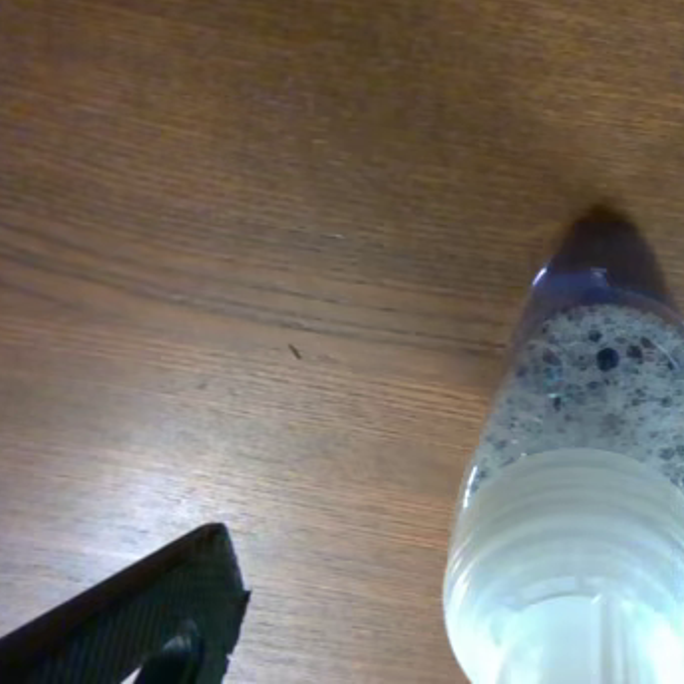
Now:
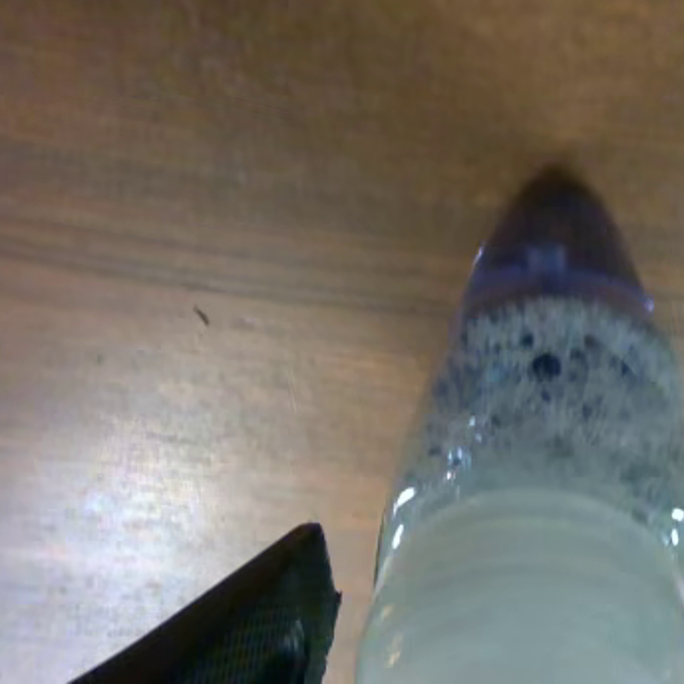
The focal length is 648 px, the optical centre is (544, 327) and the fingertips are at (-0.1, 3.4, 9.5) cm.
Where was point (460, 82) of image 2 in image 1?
[526, 162]
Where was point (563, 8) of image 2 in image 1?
[616, 103]
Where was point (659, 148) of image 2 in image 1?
out of view
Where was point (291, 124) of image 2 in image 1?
[383, 193]
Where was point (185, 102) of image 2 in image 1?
[297, 173]
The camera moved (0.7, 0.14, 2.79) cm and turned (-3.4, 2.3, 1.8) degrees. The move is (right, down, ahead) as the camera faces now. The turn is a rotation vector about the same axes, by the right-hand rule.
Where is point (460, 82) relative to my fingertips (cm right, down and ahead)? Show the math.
Match in image 1: (526, 162)
Lens distortion: small
Without the rotation = (526, 162) rotated by (3.4, -2.3, -1.8) degrees = (493, 121)
Parallax in y = 121 - 82 = 39 px
Pixels from centre = 121 - 327 = -206 px
Depth = (focal length * move down - pixels from centre * move ahead) / parallax = (648 * 0.14 - (-206) * 2.79) / 39 = (90.72 - (-574.74)) / 39 = 665.46 / 39 = 17.1 cm
Right of the camera = (x - centre x) * depth / focal length = (460 - 544) * 17.1 / 648 = -2.2 cm
Down from the camera = (y - centre y) * depth / focal length = (82 - 327) * 17.1 / 648 = -6.5 cm
Offset = (right, down, depth) - fingertips = (-2.2, -6.5, 17.1) - (-0.1, 3.4, 9.5) = (-2.1, -9.9, 7.6) cm
Between the fingers? no
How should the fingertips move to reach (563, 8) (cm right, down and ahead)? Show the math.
Match in image 1: (616, 103)
Lens distortion: small
Without the rotation = (616, 103) rotated by (3.4, -2.3, -1.8) degrees = (583, 58)
Parallax in y = 58 - 8 = 50 px
Pixels from centre = 58 - 327 = -269 px
Depth = (focal length * move down - pixels from centre * move ahead) / parallax = (648 * 0.14 - (-269) * 2.79) / 50 = (90.72 - (-750.51)) / 50 = 841.23 / 50 = 16.8 cm
Right of the camera = (x - centre x) * depth / focal length = (563 - 544) * 16.8 / 648 = 0.5 cm
Down from the camera = (y - centre y) * depth / focal length = (8 - 327) * 16.8 / 648 = -8.3 cm
Offset = (right, down, depth) - fingertips = (0.5, -8.3, 16.8) - (-0.1, 3.4, 9.5) = (0.6, -11.7, 7.3) cm
Between the fingers? no
